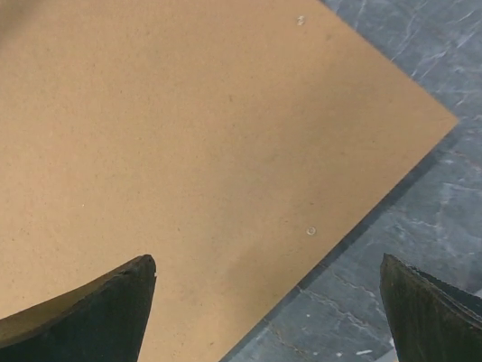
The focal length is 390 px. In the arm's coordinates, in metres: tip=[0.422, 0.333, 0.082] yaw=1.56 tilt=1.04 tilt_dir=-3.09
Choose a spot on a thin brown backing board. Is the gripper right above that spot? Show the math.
Thin brown backing board: pixel (176, 130)
Spot straight below the gripper: (277, 266)
Gap right in the image ≈ -0.056 m
Gap up in the image ≈ 0.074 m
Image right, in the arm's axes = (cos(yaw), sin(yaw)) = (cos(1.56), sin(1.56)) = (0.011, 1.000)
Image up, in the arm's axes = (-sin(yaw), cos(yaw)) = (-1.000, 0.011)
Move = gap right × image right + gap up × image up = -0.056 × (0.011, 1.000) + 0.074 × (-1.000, 0.011) = (-0.075, -0.055) m
New position = tip + move = (0.422, 0.333) + (-0.075, -0.055) = (0.347, 0.278) m
Length of the move = √((-0.075)² + (-0.055)²) = 0.093 m
Lined up (within 0.02 m)? 0.093 ≥ 0.02, so no
